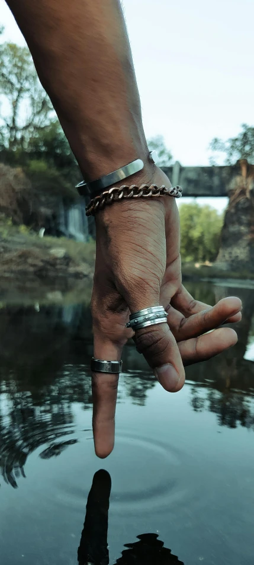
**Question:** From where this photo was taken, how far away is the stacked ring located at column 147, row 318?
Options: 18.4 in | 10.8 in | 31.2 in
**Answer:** 18.4 in

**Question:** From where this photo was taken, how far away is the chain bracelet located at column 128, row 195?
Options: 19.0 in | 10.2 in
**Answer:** 19.0 in

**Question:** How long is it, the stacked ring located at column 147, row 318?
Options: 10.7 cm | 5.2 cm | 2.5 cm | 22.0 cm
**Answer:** 2.5 cm

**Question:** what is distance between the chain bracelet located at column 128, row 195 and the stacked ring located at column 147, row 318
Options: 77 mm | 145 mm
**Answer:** 77 mm

